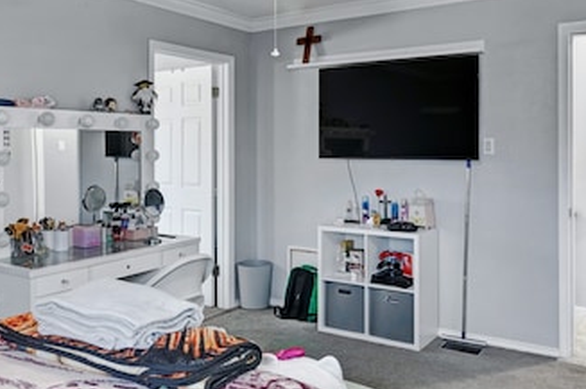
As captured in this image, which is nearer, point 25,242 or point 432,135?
point 25,242

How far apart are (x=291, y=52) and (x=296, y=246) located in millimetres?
1551

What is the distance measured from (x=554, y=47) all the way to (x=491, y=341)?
1918 millimetres

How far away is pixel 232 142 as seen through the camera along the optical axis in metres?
4.68

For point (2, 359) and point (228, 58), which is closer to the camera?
point (2, 359)

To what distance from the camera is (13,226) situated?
305 centimetres

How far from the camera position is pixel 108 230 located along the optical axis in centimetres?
350

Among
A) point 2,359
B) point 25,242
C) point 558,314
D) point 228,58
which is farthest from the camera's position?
point 228,58

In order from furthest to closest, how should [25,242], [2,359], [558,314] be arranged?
[558,314], [25,242], [2,359]

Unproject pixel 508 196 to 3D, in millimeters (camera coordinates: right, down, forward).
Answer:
(1386, 6, 3906)

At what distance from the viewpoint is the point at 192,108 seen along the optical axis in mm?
4822

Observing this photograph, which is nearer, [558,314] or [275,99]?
[558,314]

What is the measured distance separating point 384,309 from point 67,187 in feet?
7.10

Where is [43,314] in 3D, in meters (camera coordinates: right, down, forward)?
(-0.68, 0.32, 1.62)

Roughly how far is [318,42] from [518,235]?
2013mm

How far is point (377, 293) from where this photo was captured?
407 centimetres

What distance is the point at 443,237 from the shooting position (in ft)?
13.7

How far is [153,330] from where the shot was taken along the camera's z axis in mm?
1512

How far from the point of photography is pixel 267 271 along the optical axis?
15.9 ft

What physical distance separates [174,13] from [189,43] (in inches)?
9.5

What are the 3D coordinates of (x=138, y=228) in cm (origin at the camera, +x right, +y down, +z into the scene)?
(-93, 20, 356)

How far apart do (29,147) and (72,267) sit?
735mm

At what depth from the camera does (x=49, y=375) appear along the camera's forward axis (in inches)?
55.8
